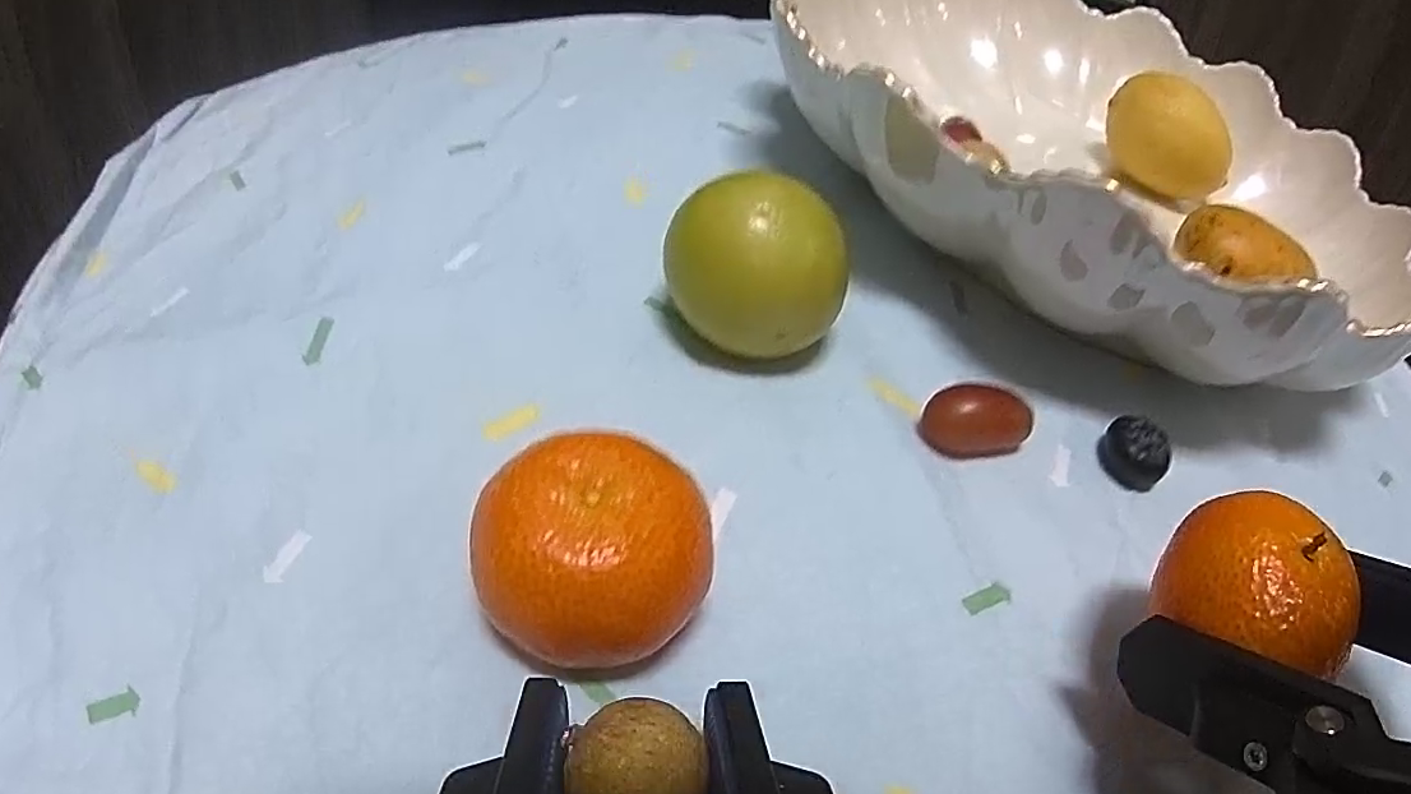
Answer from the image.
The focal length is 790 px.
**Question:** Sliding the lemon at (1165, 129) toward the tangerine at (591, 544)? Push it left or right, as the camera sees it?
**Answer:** left

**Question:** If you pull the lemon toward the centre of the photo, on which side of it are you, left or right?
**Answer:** left

